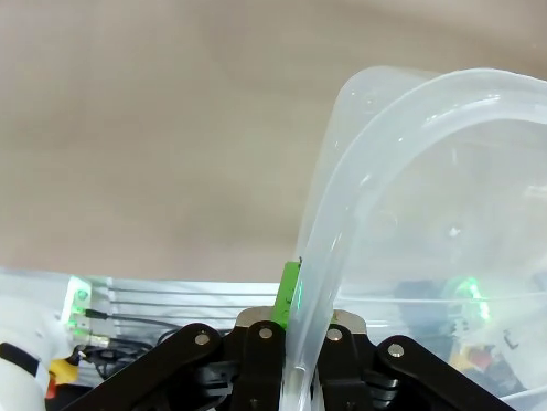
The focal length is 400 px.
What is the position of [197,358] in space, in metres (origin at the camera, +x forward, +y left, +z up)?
(0.098, 0.020, -0.040)

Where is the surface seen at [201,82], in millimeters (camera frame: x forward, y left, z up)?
(291, 55, 93)

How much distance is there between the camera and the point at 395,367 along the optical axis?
0.097 meters

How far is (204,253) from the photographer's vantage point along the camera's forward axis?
1.272 ft

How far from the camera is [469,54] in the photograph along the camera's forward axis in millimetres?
304

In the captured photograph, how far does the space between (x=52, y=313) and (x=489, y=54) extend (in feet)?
1.958

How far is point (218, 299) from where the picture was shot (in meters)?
0.635

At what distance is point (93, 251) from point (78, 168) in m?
0.094

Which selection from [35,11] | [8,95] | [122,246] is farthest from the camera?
[122,246]

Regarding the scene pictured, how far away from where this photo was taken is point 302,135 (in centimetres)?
32.9

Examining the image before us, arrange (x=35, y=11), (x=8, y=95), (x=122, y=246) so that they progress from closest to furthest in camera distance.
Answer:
(x=35, y=11)
(x=8, y=95)
(x=122, y=246)

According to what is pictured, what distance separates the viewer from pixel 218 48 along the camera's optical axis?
27.7 cm

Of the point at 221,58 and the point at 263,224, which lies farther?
the point at 263,224

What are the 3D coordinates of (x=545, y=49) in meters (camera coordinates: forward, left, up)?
(0.307, -0.267, 0.151)

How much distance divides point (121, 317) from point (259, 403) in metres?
0.583

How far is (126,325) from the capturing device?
62.2 centimetres

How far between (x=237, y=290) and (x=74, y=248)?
31.5 centimetres

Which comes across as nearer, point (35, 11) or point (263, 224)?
point (35, 11)

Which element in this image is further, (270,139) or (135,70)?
(270,139)

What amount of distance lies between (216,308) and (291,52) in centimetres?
47.1

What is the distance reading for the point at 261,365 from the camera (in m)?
0.096

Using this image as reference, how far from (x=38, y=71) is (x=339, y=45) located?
23.7 cm

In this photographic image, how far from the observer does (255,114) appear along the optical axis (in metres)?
0.313
